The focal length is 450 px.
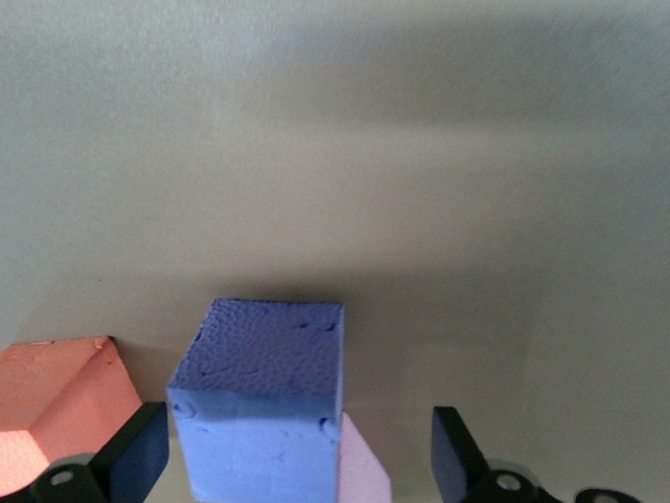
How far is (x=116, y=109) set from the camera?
0.565 feet

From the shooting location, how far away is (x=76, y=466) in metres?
0.108

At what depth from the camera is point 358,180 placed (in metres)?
0.179

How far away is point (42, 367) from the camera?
20.5 centimetres

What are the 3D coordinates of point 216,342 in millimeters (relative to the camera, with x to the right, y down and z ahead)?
(-48, 37, 181)

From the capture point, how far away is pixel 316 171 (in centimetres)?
17.9

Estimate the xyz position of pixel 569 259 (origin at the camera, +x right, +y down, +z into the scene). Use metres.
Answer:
(0.098, 0.003, 0.189)

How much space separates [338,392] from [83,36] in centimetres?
16.0

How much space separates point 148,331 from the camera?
21.9 centimetres

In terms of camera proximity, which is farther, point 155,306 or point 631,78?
point 155,306

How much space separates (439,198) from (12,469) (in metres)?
0.204

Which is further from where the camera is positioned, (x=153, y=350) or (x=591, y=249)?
(x=153, y=350)

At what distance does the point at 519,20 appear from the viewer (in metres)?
0.152

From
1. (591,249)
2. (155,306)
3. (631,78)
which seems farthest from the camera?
(155,306)

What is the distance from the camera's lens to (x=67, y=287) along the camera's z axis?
0.209m

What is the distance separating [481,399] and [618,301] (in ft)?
0.255

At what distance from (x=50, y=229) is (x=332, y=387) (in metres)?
0.143

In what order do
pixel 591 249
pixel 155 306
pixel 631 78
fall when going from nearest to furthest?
pixel 631 78 < pixel 591 249 < pixel 155 306

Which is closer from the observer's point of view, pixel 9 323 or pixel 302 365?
pixel 302 365

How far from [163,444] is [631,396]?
0.213m

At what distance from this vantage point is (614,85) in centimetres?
15.9

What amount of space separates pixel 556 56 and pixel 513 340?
0.121 meters

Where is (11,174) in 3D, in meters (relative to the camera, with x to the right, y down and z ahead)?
(-0.136, -0.032, 0.186)
